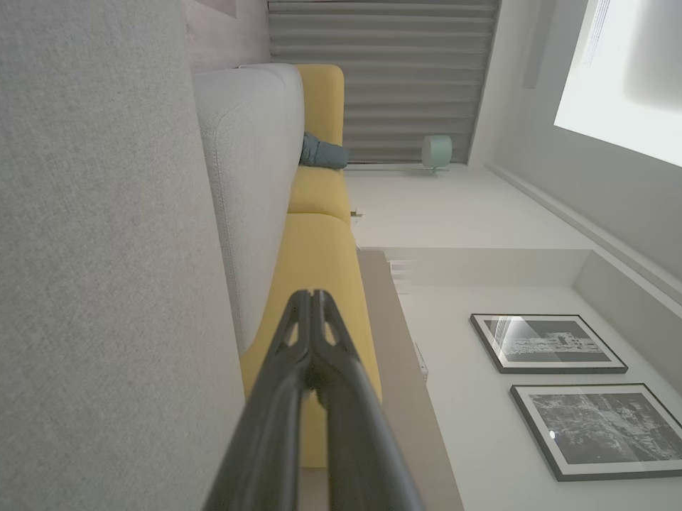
i need the depth for the point at (196, 444)
Answer in a sentence. Answer: The z-distance from the camera to the point at (196, 444) is 314 millimetres.
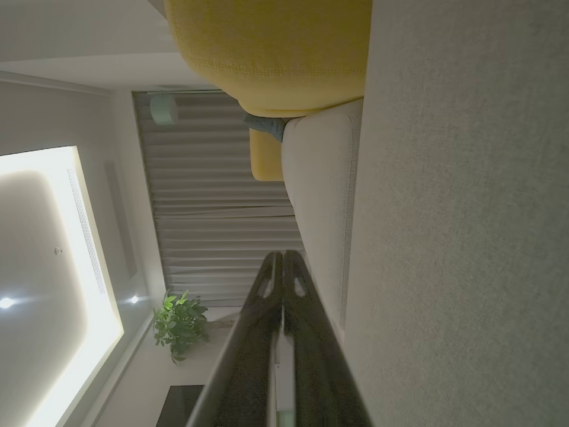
i need the depth for the point at (188, 188)
Answer in a sentence. Answer: The z-distance from the camera to the point at (188, 188) is 3847 millimetres.
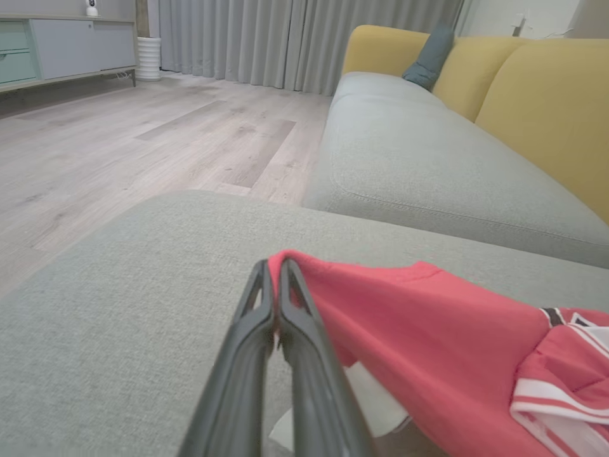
i need the depth for the point at (78, 307)
Answer in a sentence. Answer: The z-distance from the camera to the point at (78, 307) is 213 millimetres.
